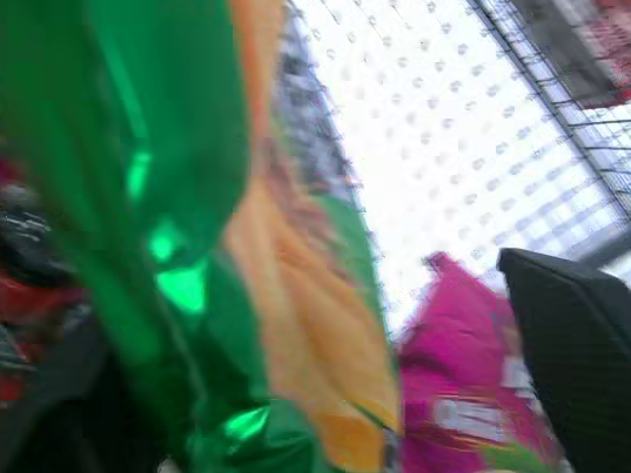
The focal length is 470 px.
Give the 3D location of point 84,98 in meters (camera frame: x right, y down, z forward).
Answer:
(-0.023, -0.014, 0.045)

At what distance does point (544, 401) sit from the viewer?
8.6 centimetres

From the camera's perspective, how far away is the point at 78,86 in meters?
0.045

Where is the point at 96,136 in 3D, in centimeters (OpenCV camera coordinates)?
(-2.3, -1.0, 4.7)

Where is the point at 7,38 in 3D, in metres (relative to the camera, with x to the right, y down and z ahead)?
(-0.031, -0.020, 0.046)

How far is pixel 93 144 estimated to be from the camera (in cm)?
4.7

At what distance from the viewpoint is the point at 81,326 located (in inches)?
2.64

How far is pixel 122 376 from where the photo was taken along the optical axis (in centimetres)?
6.4

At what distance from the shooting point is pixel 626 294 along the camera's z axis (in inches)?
2.83

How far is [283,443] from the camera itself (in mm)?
61

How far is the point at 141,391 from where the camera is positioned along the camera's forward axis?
63mm

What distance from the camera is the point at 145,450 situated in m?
0.069
